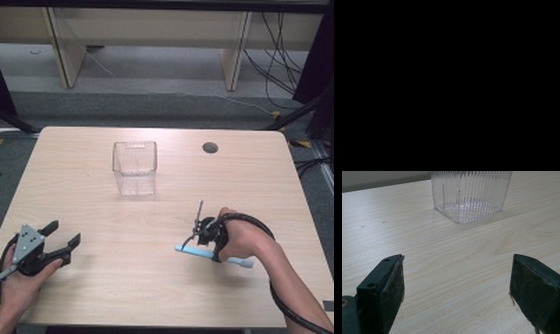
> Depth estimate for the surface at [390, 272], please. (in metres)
about 0.079 m
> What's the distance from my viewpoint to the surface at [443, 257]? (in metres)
about 0.206 m
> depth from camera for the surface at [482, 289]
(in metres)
about 0.168 m
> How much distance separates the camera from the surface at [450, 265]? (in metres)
about 0.194 m
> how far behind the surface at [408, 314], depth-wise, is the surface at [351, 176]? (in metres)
about 1.197 m
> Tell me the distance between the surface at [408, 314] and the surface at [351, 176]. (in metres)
about 1.548 m
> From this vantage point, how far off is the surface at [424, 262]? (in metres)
about 0.197 m
